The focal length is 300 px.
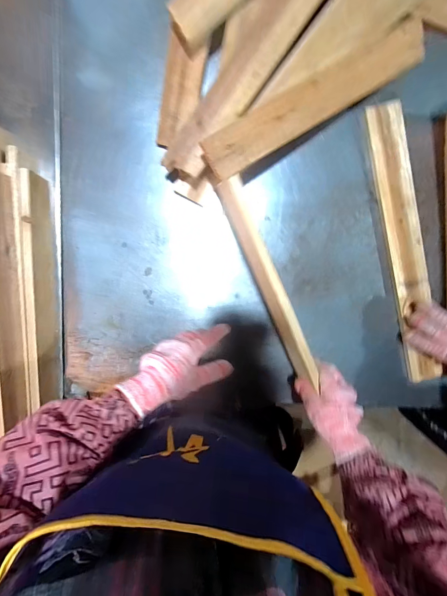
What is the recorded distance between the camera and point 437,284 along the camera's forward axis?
55.8cm

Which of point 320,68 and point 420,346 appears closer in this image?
point 320,68

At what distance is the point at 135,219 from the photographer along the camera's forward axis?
531mm

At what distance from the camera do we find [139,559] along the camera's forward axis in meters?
0.163

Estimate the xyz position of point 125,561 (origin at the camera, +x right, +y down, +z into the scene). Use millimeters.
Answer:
(-53, 142, 161)

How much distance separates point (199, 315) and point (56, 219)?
0.305 metres

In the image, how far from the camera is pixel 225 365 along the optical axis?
422 millimetres

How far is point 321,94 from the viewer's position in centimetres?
45.2

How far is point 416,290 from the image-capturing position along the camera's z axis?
0.539 m

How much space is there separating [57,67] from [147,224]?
289mm

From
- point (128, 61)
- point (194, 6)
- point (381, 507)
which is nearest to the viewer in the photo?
point (381, 507)

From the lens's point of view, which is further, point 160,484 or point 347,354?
point 347,354

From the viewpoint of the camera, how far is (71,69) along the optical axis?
1.631ft

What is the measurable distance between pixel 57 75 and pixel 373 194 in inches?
22.65

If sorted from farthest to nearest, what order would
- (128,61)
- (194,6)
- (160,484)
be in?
1. (128,61)
2. (194,6)
3. (160,484)

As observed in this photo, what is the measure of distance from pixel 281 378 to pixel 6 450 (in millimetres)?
421

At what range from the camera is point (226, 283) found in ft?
1.832

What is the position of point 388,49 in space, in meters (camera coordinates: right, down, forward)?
(0.257, -0.388, 0.467)

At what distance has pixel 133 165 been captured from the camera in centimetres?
51.8

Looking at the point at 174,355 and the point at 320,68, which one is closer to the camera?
the point at 174,355

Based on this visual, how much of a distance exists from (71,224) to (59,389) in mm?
302

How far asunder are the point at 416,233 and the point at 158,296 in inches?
18.71

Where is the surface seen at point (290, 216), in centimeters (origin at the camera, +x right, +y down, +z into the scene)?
(12.2, -14.7, 54.0)
